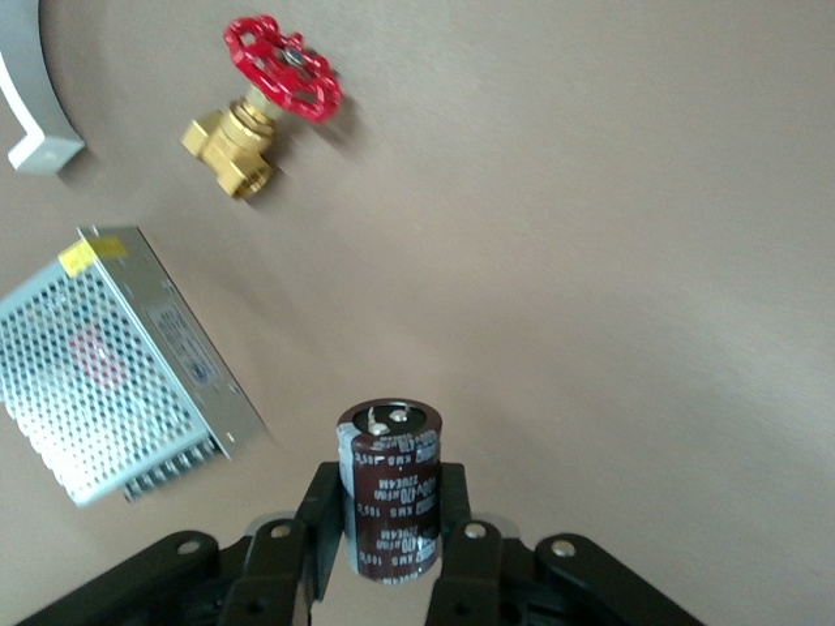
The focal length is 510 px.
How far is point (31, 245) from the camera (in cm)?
28.2
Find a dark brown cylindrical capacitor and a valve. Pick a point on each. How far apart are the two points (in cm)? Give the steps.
Dark brown cylindrical capacitor: at (389, 437), depth ≈ 13.7 cm
Valve: at (294, 81), depth ≈ 20.0 cm
Difference across the image ≈ 13.3 cm
Depth difference = 20.0 - 13.7 = 6.3 cm
Total distance = √(difference across the image² + depth difference²) = √(13.3² + 6.3²) = 14.7 cm
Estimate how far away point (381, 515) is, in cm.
14.0
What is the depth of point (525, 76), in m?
0.224
